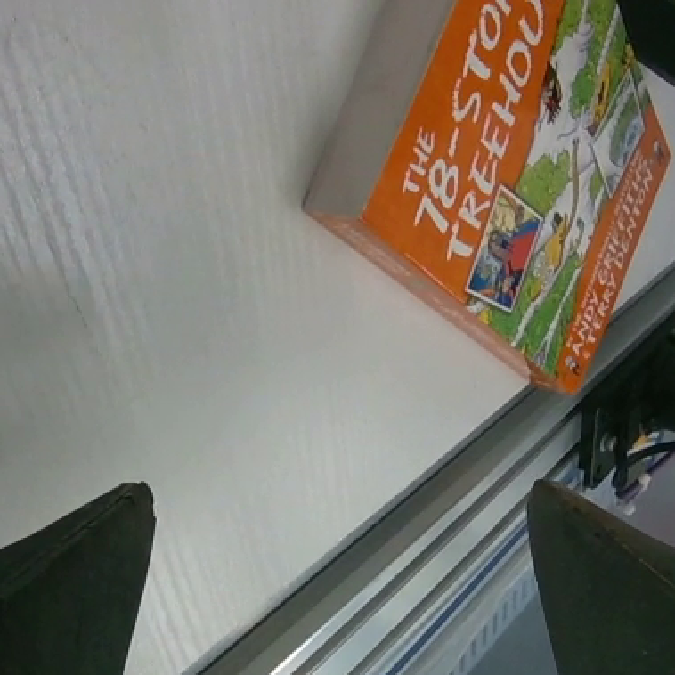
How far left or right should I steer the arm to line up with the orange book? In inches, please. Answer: right: 2.1 inches
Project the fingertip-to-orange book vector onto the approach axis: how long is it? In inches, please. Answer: 5.2 inches
